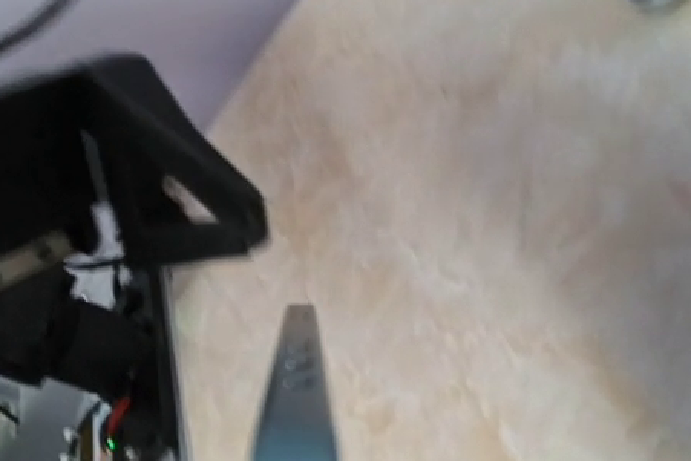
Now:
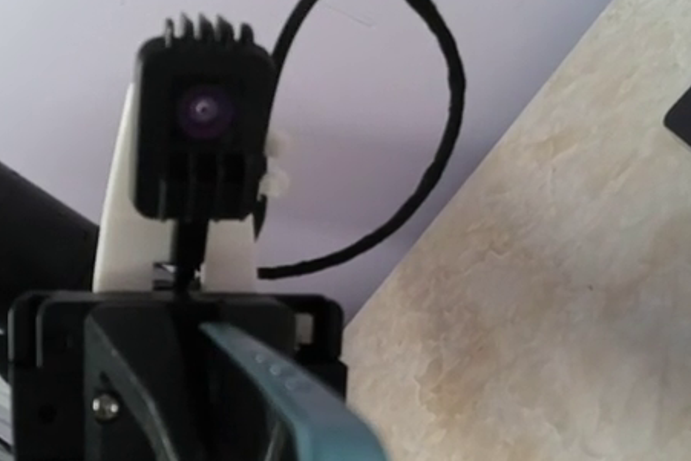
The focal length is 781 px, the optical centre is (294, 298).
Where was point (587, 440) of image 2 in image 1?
[445, 260]
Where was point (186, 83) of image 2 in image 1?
moved
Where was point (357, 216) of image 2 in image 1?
[197, 28]
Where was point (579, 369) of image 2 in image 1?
[435, 182]
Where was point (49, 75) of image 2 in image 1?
out of view
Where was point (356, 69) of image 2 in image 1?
out of view
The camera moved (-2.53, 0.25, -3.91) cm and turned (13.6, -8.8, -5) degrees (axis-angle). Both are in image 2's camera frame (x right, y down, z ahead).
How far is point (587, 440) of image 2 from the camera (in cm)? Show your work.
Same point in image 1: (445, 260)
Lens distortion: too large to triangulate
Estimated depth ≈ 36.1 cm
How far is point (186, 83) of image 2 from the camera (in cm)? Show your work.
Same point in image 1: it moved, so can't triangulate
Estimated depth ≈ 19.4 cm
